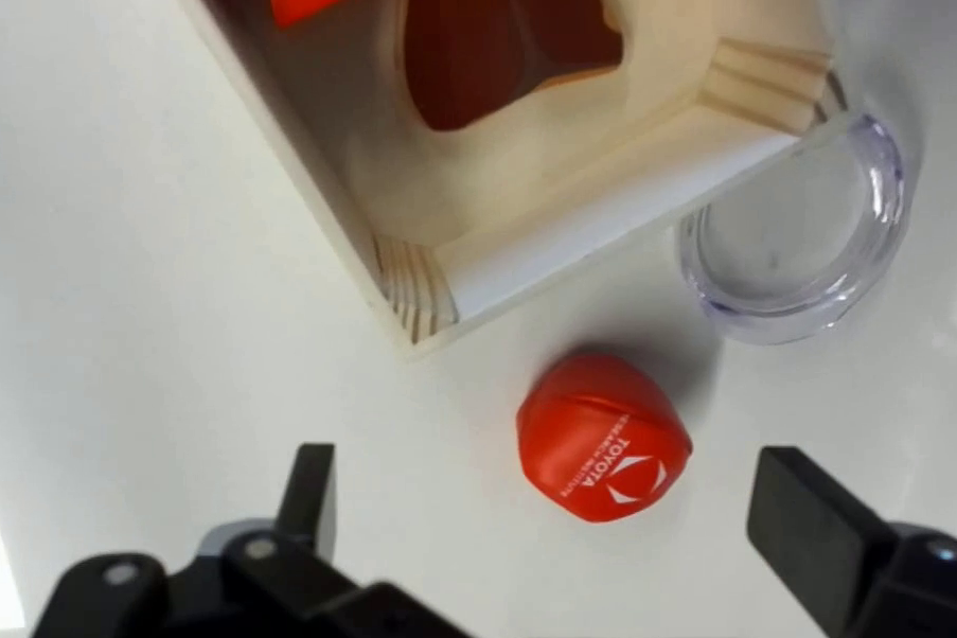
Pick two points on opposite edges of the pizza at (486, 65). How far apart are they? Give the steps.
Physical size ≈ 6.2 cm
Endpoints: (404, 65), (615, 65)
Apparent size = 615 − 404 = 211 px
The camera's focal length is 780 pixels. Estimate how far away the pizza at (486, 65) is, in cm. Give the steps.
Distance = focal length × physical size ÷ apparent size = 780 × 6.2 ÷ 211 = 22.9 cm
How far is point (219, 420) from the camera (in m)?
0.286
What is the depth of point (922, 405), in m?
0.315
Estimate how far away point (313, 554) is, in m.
0.115
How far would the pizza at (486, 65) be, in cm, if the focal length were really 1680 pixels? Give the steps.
Distance = focal length × physical size ÷ apparent size = 1680 × 6.2 ÷ 211 = 49.4 cm
